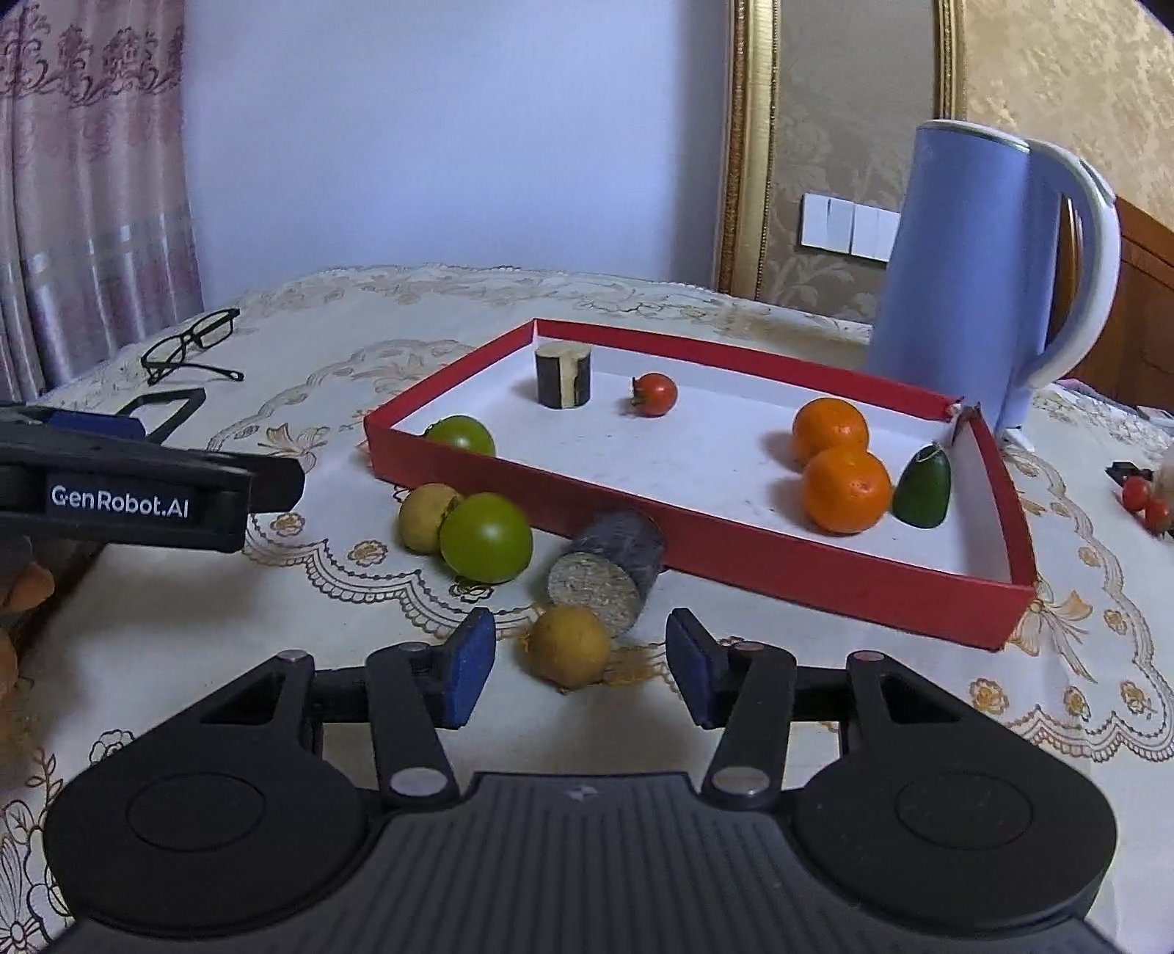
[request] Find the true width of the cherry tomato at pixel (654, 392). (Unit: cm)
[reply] The cherry tomato at pixel (654, 392): about 2.7 cm.
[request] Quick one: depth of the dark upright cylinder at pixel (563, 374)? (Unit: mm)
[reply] The depth is 328 mm.
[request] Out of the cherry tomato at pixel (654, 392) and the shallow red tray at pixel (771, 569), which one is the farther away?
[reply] The cherry tomato is more distant.
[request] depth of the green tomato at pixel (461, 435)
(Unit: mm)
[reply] That's 255 mm.
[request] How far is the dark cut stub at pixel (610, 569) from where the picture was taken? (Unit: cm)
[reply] I'd say 18.0 cm.
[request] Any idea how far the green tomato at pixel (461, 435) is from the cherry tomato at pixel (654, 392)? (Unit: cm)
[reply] Around 12.3 cm, point to point.
